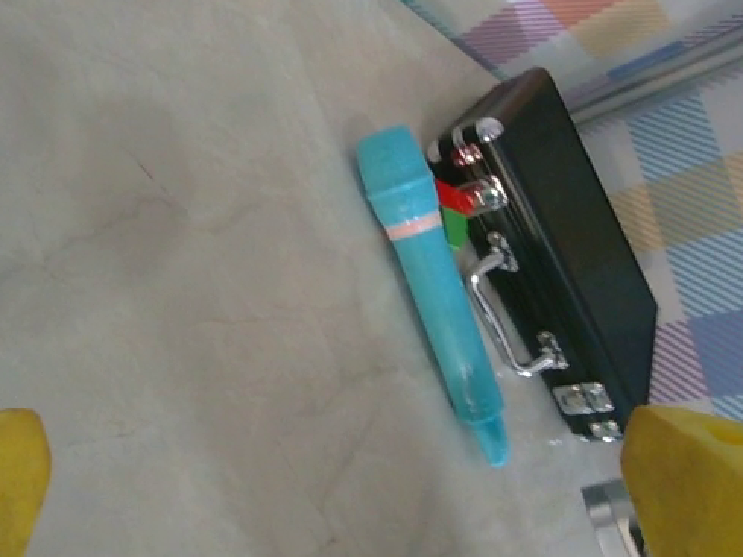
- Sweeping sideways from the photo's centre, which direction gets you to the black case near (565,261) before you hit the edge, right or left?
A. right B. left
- A. right
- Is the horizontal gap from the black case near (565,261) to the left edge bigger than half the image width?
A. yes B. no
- A. yes
